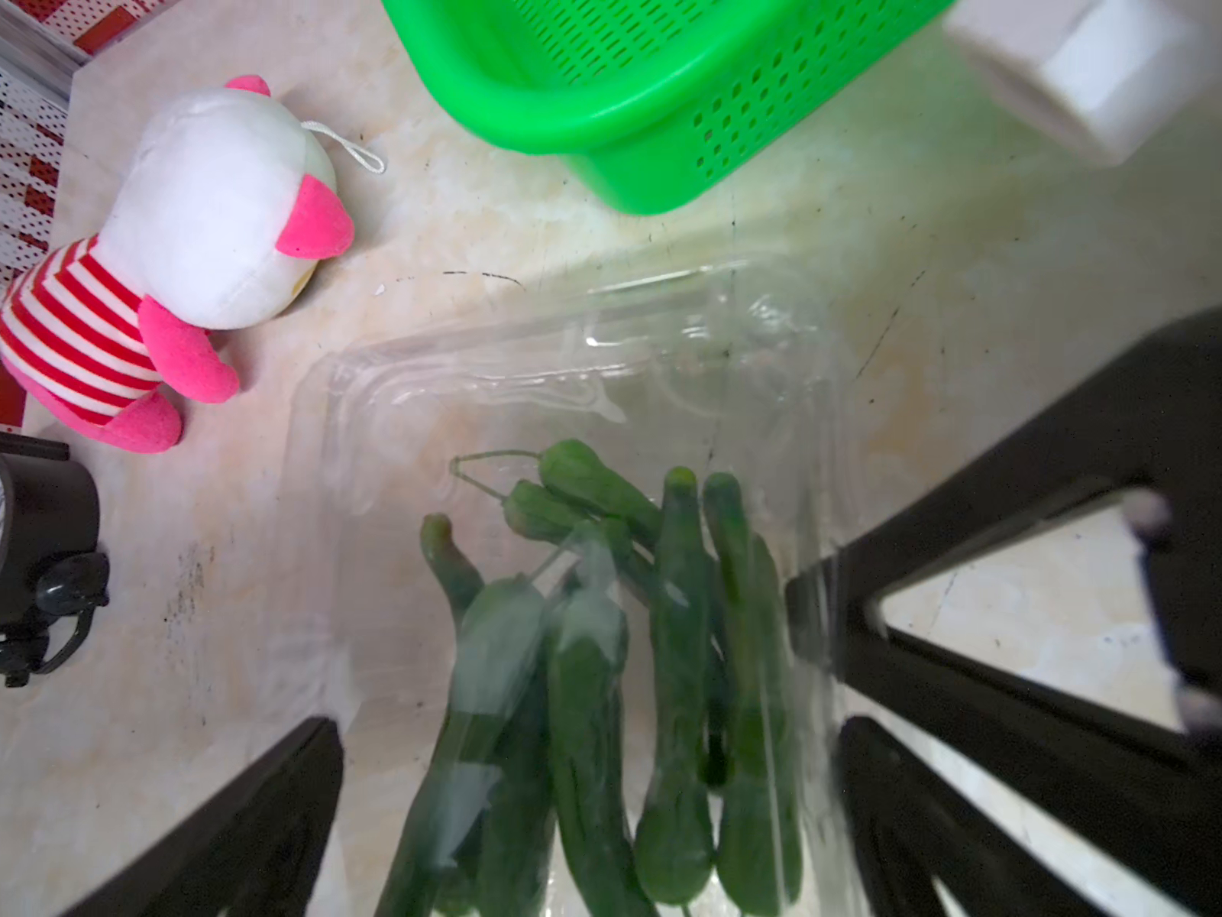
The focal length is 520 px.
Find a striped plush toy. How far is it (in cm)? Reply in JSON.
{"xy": [226, 221], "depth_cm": 23.4}
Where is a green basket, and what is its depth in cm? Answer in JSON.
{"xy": [654, 90], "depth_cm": 13.1}
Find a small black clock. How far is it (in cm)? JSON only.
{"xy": [7, 565], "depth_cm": 28.9}
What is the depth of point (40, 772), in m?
0.30
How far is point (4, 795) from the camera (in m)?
0.31
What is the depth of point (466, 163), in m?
0.28
